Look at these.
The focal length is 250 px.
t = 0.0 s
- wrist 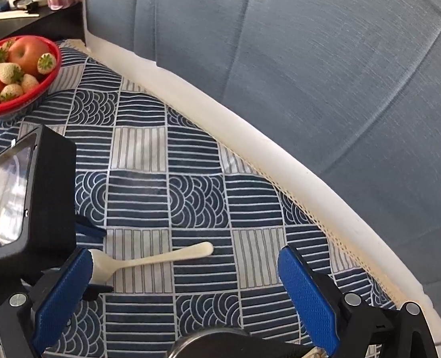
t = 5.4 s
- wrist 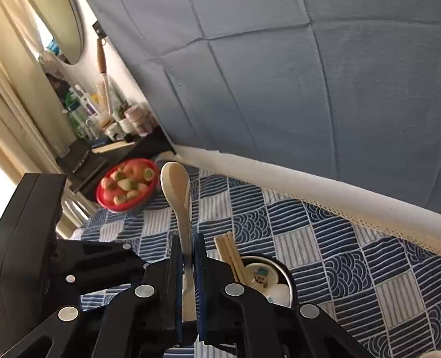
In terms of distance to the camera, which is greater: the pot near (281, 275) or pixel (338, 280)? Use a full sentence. Looking at the pot near (281, 275) and pixel (338, 280), the one further back is pixel (338, 280).
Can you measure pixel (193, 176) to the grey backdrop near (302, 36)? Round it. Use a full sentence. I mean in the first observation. In the real scene, pixel (193, 176) and the grey backdrop near (302, 36) are separated by 9 inches, point to point.
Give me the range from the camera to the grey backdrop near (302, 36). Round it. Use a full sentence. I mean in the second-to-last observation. The scene depth at the grey backdrop near (302, 36) is 10 inches.
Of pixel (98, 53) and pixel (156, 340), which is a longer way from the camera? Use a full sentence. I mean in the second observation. From the camera's viewpoint, the farther of pixel (98, 53) and pixel (156, 340) is pixel (98, 53).
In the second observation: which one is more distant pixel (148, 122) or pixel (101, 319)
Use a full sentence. Of pixel (148, 122) and pixel (101, 319), the camera is farther from pixel (148, 122).
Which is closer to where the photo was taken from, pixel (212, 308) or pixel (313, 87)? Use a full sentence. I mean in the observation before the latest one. Of pixel (313, 87) and pixel (212, 308), the one nearer the lens is pixel (212, 308).
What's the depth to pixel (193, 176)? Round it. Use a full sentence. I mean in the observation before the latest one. The range from the camera to pixel (193, 176) is 13 inches.
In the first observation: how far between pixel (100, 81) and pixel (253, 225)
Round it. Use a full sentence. From pixel (100, 81) to pixel (253, 225) it is 13 inches.
